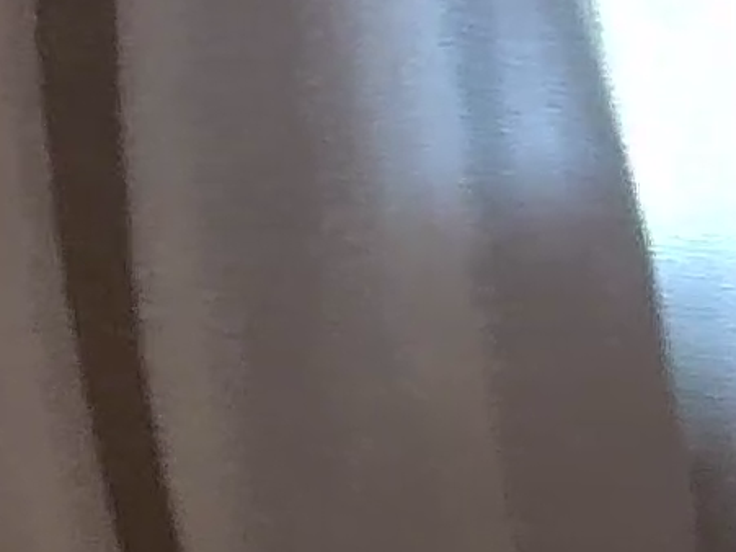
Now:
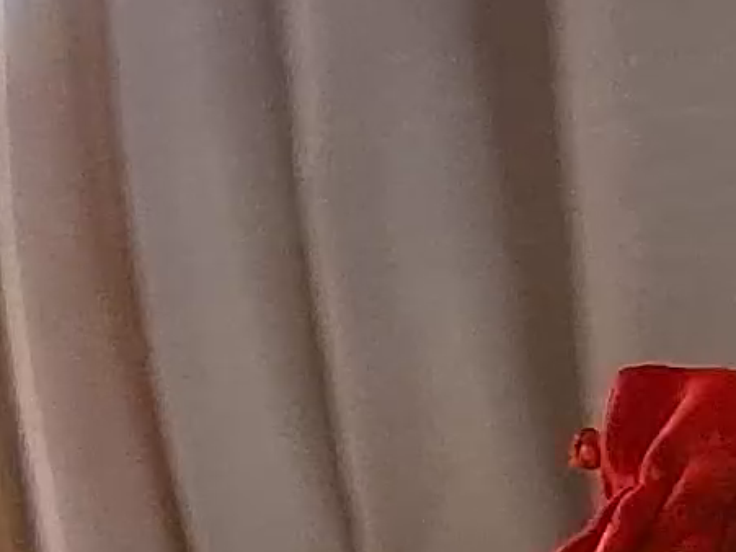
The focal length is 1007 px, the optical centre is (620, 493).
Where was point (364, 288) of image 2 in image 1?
out of view
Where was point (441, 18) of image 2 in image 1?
out of view
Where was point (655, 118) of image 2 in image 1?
out of view
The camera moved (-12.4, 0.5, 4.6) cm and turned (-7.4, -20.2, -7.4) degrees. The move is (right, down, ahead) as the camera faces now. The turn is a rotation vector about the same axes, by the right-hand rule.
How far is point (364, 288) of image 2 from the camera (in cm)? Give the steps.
Match in image 1: out of view, so can't triangulate
Depth ≈ 34.0 cm
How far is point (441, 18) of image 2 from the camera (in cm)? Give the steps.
Match in image 1: out of view, so can't triangulate
Depth ≈ 31.3 cm
